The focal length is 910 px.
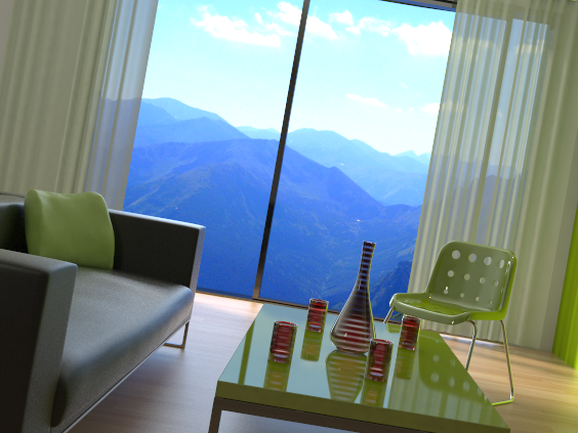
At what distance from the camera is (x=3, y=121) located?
6630 millimetres

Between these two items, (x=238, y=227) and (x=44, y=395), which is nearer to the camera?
(x=44, y=395)

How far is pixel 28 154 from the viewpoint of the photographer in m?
6.64

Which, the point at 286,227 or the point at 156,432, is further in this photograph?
the point at 286,227

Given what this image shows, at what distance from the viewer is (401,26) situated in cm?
1274

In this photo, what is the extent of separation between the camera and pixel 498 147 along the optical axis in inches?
255

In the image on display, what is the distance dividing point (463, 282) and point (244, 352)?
2.10m

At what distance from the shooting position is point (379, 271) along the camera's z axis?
12826 millimetres

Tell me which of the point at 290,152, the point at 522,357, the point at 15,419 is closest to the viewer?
the point at 15,419

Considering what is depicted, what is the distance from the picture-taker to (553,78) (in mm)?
6451

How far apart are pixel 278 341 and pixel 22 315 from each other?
3.22ft

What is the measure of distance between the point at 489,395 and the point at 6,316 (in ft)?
10.3

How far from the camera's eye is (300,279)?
1293 cm

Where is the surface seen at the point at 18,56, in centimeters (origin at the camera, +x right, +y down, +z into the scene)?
(-192, -114, 662)

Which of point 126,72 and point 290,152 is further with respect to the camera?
point 290,152

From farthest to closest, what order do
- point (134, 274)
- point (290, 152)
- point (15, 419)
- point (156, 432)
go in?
1. point (290, 152)
2. point (134, 274)
3. point (156, 432)
4. point (15, 419)

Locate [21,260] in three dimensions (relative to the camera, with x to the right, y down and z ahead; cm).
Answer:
(-61, 10, 213)

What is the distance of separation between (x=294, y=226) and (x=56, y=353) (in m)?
10.7

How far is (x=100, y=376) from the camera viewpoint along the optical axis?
2.63 m

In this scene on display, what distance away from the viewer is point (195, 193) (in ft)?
42.0

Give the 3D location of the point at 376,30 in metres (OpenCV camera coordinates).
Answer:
(1.24, -2.64, 12.77)

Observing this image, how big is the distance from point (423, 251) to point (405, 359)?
331 centimetres

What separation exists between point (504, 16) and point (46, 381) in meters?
5.07
